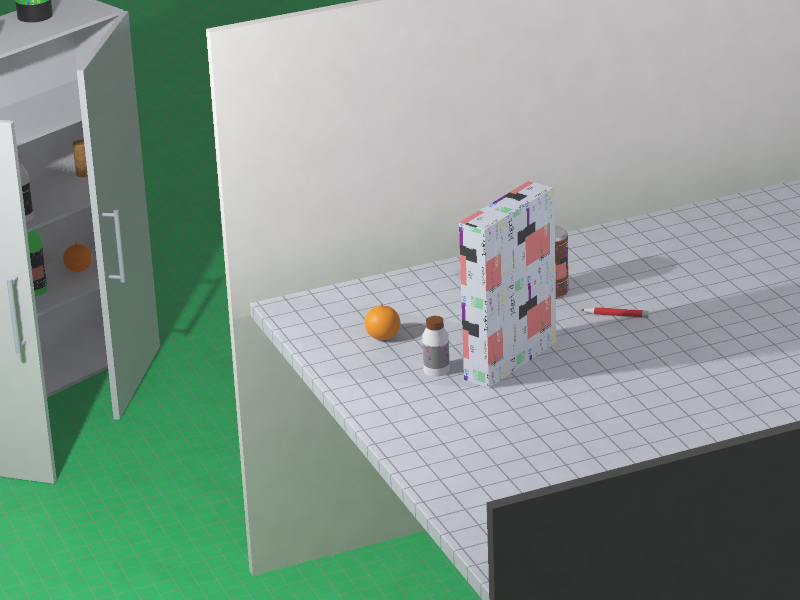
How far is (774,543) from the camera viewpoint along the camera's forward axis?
393.0cm

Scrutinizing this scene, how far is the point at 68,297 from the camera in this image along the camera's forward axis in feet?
18.571

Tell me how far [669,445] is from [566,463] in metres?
0.176

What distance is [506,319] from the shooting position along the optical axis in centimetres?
433.7

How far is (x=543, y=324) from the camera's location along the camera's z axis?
443.6cm

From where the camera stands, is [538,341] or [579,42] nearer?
[538,341]

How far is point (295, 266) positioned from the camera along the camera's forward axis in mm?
4770

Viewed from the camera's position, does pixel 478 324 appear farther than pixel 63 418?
No

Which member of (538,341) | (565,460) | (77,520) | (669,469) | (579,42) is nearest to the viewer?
(669,469)

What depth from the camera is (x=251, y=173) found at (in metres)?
4.652

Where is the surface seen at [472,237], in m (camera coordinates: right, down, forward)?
(0.120, -0.104, 4.236)

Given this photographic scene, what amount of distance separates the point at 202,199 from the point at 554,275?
2.313 meters

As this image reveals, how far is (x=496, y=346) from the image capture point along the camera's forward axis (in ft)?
14.221

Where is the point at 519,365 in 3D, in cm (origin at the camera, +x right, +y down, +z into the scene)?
(20.6, 11.3, 440.9)

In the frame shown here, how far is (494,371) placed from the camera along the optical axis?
435.0cm

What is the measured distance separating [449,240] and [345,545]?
0.667m

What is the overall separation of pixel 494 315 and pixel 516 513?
2.171 feet
